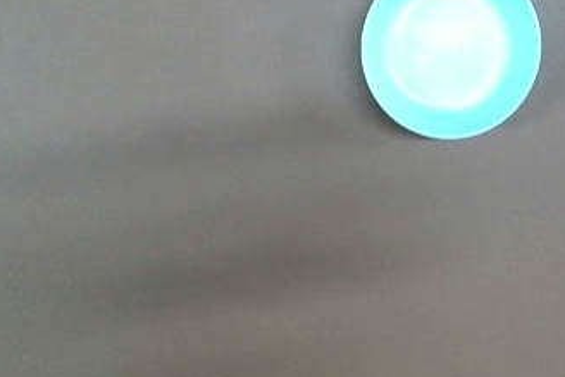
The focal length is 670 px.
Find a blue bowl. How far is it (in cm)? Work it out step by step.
Location: (452, 35)
Edges: (362, 47), (540, 47)
Apparent size = 540 − 362 = 178 px
Real size ≈ 12.2 cm
Distance from the camera = focal length × real size / apparent size = 670 × 12.2 / 178 = 45.9 cm
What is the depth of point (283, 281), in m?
0.525
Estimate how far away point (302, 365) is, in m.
0.541
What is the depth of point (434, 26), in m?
0.477
